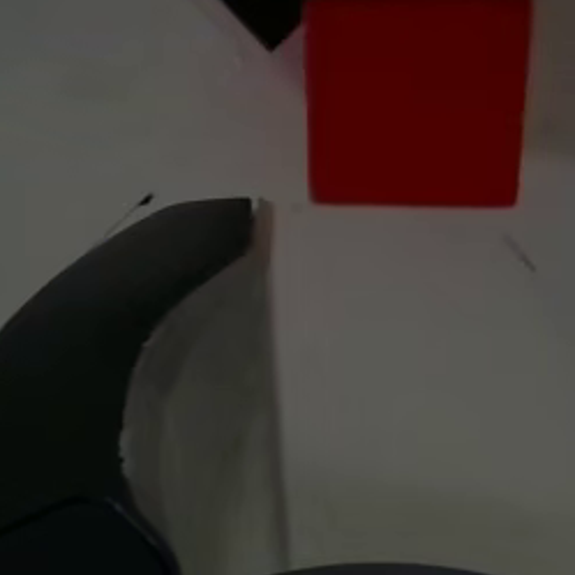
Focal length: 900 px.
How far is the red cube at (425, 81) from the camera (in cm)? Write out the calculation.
True span: about 3.8 cm
Edges: (305, 81), (527, 81)
Apparent span = 527 - 305 = 222 px
Distance = focal length * true span / apparent span = 900 * 3.8 / 222 = 15.4 cm
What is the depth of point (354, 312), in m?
0.234
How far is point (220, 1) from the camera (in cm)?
20.2
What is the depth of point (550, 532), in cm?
25.7
